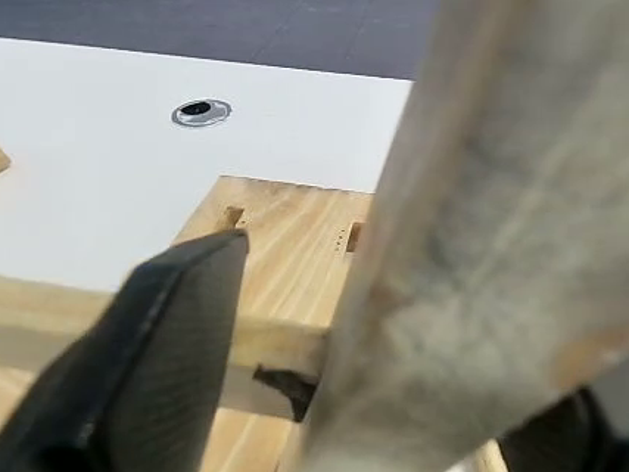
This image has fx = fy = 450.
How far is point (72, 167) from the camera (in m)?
0.33
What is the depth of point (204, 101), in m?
0.40
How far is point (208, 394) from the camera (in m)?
0.08
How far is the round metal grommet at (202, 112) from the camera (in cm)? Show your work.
Physical span ≈ 4.9 cm
Edge pixels: (171, 116), (229, 109)
Span in pixels = √((229 - 171)² + (116 - 109)²) = 58 px
Distance from the camera = focal length × physical span / span in pixels = 450 × 4.9 / 58 = 38.0 cm
